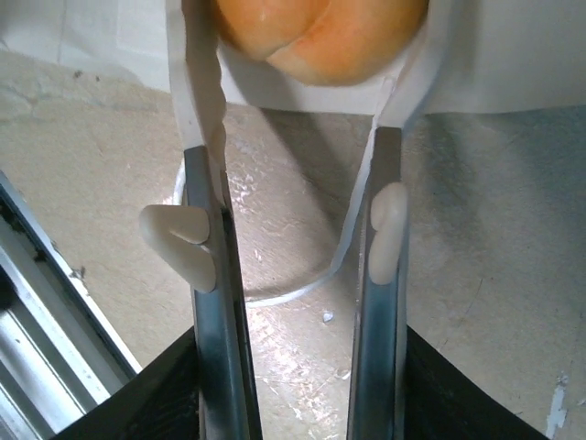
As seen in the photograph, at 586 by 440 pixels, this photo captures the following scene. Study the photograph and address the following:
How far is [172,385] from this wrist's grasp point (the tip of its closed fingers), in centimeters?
4.0

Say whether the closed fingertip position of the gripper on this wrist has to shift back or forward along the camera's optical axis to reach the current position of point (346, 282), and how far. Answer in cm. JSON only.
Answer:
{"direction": "forward", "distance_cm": 6.3}

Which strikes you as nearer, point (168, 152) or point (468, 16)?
point (468, 16)

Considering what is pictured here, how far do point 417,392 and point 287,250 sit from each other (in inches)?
4.01

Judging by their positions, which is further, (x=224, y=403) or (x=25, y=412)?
(x=25, y=412)

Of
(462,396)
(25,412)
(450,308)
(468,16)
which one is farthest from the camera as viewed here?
(25,412)

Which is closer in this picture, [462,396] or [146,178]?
[462,396]

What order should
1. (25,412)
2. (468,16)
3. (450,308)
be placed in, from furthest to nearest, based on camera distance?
(25,412), (450,308), (468,16)

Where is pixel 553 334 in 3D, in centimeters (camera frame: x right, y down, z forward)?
(11.3, 5.0, 15.4)

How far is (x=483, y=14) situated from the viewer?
13.5 centimetres

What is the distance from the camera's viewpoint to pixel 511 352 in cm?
15.6

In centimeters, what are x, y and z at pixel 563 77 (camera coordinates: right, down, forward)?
(10.7, -5.5, 14.0)

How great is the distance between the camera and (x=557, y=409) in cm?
15.7

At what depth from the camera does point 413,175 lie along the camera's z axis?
151mm

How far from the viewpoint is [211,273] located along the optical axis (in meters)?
0.08

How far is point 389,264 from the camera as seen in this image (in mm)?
71

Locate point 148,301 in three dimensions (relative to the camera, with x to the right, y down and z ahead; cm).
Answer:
(-6.8, 3.9, 16.8)

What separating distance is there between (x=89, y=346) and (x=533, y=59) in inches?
9.37

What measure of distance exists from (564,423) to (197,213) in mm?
186

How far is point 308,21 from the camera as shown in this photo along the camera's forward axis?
107 millimetres

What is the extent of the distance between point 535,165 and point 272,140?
110 mm

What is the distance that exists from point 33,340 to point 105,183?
9.0cm

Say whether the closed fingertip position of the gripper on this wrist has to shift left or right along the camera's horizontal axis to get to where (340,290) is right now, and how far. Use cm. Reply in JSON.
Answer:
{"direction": "right", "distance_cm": 1.9}

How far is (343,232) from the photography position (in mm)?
156

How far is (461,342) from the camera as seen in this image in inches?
6.20

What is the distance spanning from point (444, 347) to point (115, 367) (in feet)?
0.53

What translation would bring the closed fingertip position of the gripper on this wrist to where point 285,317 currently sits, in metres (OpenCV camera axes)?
(-0.005, 0.013, 0.068)
